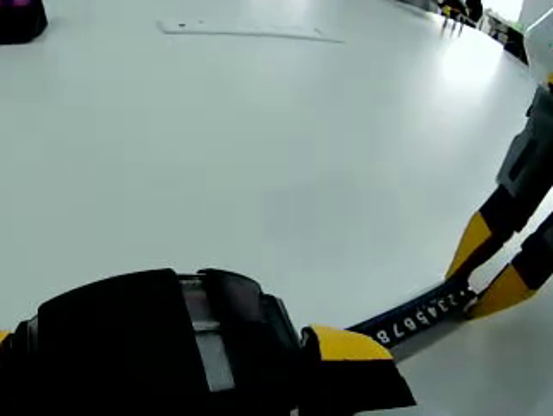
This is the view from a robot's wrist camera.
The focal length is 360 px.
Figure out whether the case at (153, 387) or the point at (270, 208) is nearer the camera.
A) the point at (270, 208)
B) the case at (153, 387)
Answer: B
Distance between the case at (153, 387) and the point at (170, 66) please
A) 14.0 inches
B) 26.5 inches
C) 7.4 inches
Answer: A
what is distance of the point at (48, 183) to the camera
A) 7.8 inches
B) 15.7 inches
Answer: A
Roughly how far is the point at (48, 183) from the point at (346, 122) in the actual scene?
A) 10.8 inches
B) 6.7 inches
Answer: A
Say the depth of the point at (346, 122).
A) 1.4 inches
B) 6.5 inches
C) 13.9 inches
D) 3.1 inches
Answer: C
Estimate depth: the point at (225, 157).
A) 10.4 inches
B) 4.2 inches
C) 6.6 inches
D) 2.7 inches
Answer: A
